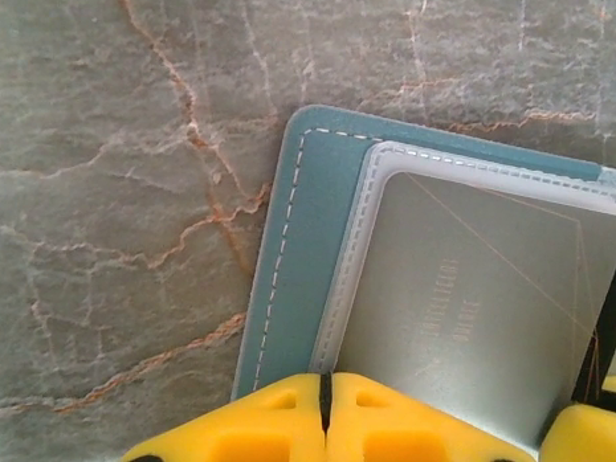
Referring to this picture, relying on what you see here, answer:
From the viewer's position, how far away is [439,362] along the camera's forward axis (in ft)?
0.326

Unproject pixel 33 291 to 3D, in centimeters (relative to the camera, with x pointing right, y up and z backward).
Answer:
(-4.2, -0.9, -8.0)

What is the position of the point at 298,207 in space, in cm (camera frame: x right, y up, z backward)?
(-0.1, 0.4, -8.6)

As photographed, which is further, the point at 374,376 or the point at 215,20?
the point at 374,376

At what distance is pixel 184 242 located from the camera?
0.277 ft

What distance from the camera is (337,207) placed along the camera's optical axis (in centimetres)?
8.7

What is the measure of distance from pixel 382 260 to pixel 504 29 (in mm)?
45

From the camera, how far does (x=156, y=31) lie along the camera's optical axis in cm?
7.3

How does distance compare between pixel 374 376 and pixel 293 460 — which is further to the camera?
pixel 374 376

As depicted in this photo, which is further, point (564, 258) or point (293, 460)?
point (564, 258)

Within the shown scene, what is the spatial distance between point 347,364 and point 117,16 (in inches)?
2.70

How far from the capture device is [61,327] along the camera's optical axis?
0.083 meters

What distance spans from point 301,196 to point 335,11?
0.030 meters

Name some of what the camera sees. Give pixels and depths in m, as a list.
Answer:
- counter [72, 89]: 0.073 m
- card holder [292, 248]: 0.088 m
- pale grey card [484, 299]: 0.097 m

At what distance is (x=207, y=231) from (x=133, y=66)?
0.090 feet

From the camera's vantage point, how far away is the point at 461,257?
0.094 metres

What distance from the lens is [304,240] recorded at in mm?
88

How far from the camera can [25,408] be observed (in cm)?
8.6
